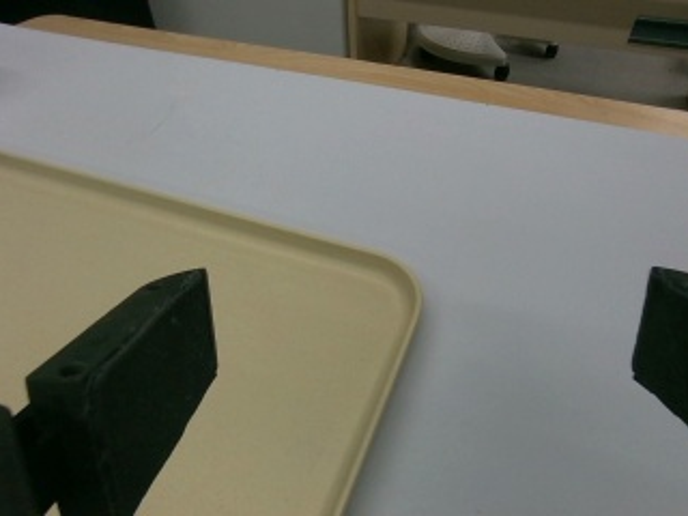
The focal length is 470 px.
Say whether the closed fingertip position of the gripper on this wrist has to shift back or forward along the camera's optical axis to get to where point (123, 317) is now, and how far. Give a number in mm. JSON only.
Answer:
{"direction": "back", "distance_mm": 38}

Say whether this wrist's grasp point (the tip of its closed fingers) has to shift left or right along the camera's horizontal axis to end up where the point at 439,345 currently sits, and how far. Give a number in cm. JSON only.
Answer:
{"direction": "right", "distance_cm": 2.8}

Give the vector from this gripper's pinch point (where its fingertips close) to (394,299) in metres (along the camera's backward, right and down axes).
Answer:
(-0.128, 0.008, 0.015)

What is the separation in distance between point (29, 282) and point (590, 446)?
0.938 ft

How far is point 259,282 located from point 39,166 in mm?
189

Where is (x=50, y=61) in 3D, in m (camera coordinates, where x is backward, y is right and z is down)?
(-0.479, -0.286, -0.193)

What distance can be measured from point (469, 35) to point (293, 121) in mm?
1619

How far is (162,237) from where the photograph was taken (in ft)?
0.925

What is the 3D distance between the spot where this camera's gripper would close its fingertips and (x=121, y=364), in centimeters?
6.7

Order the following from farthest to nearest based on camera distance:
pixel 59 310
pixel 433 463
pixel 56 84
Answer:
1. pixel 56 84
2. pixel 59 310
3. pixel 433 463

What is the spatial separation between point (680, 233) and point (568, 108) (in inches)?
7.78

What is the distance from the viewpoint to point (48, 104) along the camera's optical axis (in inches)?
16.27

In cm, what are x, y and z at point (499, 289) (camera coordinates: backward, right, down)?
(-24.3, 8.3, 1.7)

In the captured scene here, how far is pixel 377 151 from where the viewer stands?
13.38 inches

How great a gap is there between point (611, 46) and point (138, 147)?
1289 millimetres

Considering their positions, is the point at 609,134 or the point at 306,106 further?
the point at 306,106

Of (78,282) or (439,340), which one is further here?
(78,282)

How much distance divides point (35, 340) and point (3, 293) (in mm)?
43

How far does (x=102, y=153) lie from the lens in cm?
35.3

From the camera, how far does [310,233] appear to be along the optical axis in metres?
0.263

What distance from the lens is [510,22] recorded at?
4.115 ft

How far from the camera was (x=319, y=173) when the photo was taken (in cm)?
32.4

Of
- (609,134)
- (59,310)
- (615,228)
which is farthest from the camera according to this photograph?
(609,134)

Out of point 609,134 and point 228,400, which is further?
point 609,134

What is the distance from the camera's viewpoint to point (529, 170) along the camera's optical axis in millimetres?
315

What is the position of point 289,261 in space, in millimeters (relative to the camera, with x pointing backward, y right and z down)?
(-262, -30, 2)

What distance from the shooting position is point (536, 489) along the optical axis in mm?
173
